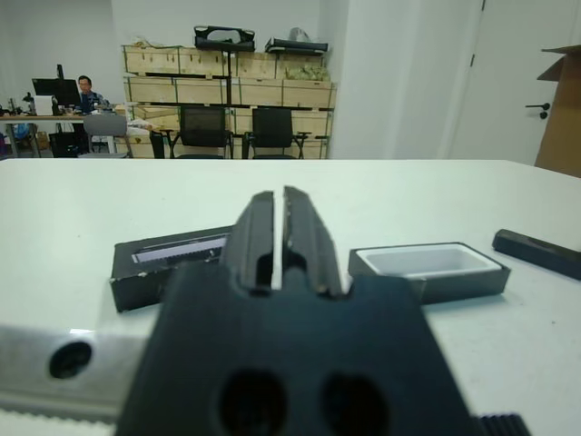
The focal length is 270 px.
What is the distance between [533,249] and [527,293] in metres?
0.07

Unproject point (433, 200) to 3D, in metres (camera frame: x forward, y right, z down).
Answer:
(0.434, 0.253, -0.031)

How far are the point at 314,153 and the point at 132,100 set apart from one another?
4.314 ft

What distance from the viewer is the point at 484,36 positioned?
1.53 metres

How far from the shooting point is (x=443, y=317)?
19.6 cm

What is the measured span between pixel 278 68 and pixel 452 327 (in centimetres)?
196.5

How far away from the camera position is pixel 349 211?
1.251ft

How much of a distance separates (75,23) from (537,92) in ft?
11.61

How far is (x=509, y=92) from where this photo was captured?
1.42 meters

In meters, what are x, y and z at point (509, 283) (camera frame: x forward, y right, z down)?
(0.235, 0.206, 0.057)

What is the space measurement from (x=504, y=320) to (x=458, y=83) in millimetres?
2061

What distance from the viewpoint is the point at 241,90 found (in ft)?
5.98

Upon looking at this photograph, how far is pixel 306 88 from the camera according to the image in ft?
6.03

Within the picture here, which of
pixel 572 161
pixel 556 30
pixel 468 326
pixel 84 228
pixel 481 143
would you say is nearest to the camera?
pixel 468 326

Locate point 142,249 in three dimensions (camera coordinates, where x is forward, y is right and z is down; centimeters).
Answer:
(20.2, -10.2, 2.2)

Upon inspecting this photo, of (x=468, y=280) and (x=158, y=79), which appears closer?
(x=468, y=280)

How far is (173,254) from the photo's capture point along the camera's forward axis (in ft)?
0.65

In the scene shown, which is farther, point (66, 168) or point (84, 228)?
point (66, 168)

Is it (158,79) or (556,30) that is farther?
(158,79)

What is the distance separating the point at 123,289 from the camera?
6.92 inches

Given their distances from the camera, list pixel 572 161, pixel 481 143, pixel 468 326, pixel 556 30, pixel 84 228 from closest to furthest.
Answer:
1. pixel 468 326
2. pixel 84 228
3. pixel 572 161
4. pixel 556 30
5. pixel 481 143

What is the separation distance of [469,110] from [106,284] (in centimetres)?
212.5

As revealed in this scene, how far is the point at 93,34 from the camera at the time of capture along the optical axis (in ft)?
7.98
